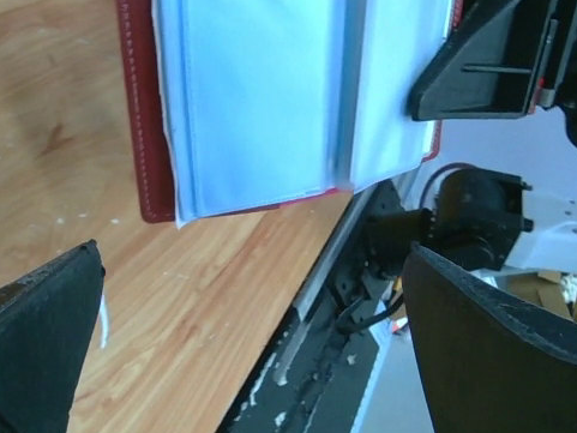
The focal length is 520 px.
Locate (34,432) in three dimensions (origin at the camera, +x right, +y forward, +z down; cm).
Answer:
(-5.1, 10.1, 4.3)

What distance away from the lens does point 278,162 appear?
0.656 ft

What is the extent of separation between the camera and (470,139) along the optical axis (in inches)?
30.37

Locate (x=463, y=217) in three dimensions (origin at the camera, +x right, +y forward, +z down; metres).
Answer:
(0.150, 0.454, 0.001)

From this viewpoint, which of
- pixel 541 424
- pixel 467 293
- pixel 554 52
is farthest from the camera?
pixel 554 52

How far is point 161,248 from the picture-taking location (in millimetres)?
322

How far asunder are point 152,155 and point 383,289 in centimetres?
39.8

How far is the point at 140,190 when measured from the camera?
0.19 m

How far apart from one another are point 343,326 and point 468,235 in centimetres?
13.5

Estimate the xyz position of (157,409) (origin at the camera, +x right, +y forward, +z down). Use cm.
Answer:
(-7.6, 29.9, 11.1)

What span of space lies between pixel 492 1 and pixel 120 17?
6.75 inches

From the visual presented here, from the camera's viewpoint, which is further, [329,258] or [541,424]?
[329,258]

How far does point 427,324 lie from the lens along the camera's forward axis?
0.13 m

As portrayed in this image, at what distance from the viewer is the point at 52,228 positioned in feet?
0.86

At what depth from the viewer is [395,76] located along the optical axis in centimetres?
21.4

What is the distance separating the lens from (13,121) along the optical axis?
0.839ft

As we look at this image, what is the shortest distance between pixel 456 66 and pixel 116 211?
19.8cm

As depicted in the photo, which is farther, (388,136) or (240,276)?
(240,276)

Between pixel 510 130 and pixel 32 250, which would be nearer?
pixel 32 250

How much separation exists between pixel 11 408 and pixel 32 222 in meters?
0.19

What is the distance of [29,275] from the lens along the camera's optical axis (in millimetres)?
112

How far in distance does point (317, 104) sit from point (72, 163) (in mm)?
155

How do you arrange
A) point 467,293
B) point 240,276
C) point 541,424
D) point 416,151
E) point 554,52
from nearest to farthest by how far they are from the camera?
point 541,424
point 467,293
point 416,151
point 554,52
point 240,276
